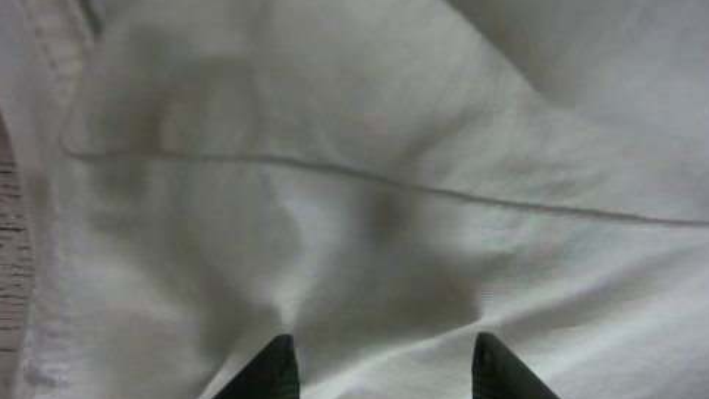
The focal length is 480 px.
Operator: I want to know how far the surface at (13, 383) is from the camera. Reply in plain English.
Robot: The surface at (13, 383) sits about 127mm away.
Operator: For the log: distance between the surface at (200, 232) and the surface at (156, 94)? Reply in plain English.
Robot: About 29mm.
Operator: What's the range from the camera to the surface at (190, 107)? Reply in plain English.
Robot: The surface at (190, 107) sits about 89mm away.
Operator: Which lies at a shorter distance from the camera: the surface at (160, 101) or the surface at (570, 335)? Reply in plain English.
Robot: The surface at (160, 101), I think.
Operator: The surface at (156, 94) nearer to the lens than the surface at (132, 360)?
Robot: yes
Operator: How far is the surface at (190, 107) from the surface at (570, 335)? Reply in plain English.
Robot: Straight line: 97mm.
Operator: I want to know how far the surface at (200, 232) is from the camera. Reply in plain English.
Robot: It's 102mm away.
